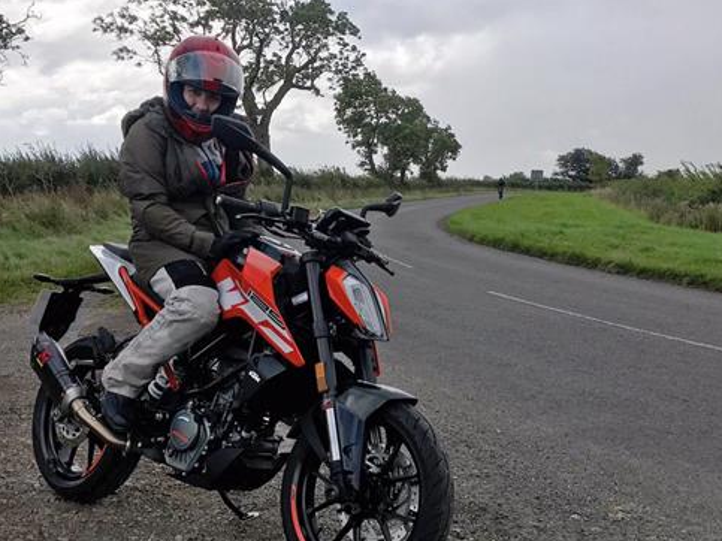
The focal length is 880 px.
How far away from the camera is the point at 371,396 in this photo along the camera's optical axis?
3.38 m

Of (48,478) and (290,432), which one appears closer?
(290,432)

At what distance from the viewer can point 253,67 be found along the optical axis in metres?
51.7

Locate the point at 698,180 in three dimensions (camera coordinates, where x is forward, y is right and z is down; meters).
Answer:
(33.17, 13.07, -3.51)

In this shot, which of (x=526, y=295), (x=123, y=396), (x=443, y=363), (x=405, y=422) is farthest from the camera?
(x=526, y=295)

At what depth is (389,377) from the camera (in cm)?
760

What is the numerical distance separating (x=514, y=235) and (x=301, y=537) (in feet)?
68.3

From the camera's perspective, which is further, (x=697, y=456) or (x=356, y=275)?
(x=697, y=456)

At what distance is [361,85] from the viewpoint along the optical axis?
2325 inches

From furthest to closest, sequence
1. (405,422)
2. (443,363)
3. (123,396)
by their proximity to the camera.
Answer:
1. (443,363)
2. (123,396)
3. (405,422)

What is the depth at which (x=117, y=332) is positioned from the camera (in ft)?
29.9

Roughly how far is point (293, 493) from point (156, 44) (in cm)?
5348

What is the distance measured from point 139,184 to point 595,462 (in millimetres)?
3189

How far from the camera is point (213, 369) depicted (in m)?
4.00

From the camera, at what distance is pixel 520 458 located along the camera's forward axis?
541 centimetres

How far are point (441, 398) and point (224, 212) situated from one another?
313 centimetres

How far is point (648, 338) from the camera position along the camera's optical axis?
32.1 ft

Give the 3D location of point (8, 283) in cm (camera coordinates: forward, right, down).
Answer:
(1296, -506, 19)

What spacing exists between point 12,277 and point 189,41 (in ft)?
33.3

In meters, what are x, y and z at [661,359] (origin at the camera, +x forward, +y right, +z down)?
(8.63, 3.03, 0.90)

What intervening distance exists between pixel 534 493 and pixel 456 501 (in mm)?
461

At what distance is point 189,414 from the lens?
12.9 feet

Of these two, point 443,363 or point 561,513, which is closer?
point 561,513
